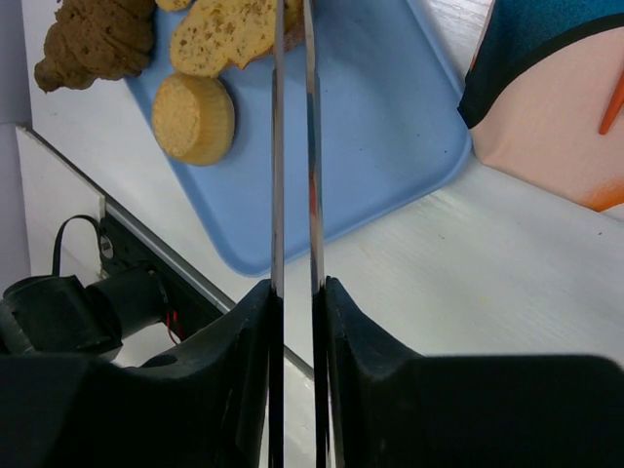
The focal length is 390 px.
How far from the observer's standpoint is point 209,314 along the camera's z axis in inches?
14.21

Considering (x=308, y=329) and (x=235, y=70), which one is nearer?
(x=235, y=70)

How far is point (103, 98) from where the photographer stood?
362 mm

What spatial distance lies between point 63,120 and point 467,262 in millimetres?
437

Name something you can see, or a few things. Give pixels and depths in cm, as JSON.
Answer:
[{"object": "brown pastry", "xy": [97, 40], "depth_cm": 26.4}]

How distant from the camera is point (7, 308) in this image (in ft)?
0.98

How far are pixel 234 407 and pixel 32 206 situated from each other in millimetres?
590

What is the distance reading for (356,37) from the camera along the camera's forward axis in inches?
8.27

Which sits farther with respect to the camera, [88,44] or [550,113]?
[88,44]

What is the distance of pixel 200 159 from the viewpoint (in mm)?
270

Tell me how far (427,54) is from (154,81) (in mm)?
222

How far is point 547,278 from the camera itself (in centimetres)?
19.6

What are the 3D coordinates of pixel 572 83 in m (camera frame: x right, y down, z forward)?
(0.111, -0.066, 0.163)

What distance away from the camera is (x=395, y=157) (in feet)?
0.72

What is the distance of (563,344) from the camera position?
0.20m

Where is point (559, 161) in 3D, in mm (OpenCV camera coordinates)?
(112, -34, 174)

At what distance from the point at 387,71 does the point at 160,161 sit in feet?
0.74

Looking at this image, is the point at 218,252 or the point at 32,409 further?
the point at 218,252
